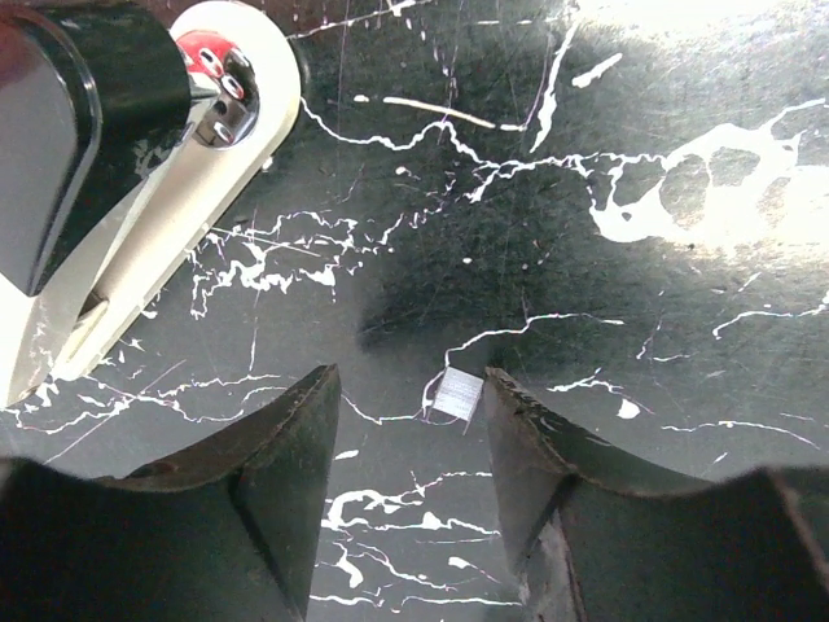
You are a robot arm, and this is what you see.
Input: Please find the distance between the stapler at pixel (x=139, y=126) and the gripper's fingertips.
Output: about 9.3 cm
